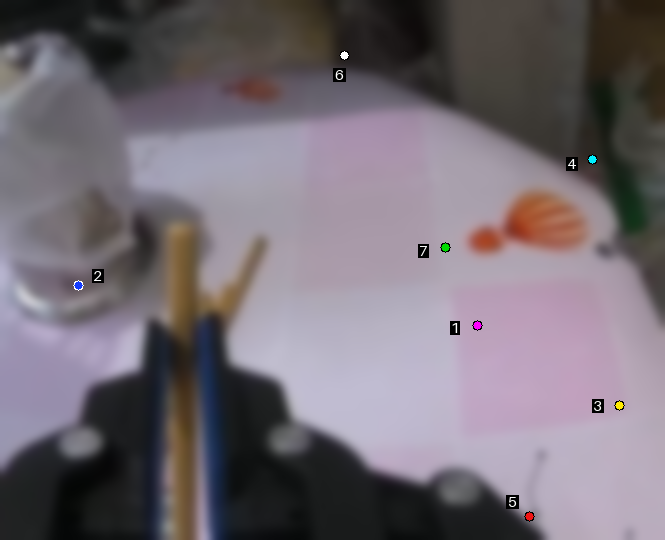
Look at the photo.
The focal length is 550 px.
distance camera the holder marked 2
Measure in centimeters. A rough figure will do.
34

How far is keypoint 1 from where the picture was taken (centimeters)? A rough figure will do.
31

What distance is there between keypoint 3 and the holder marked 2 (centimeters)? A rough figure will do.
34

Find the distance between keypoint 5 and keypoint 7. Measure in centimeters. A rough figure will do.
18

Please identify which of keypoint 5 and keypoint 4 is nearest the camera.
keypoint 5

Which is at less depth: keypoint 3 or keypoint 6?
keypoint 3

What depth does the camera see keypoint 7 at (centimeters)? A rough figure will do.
35

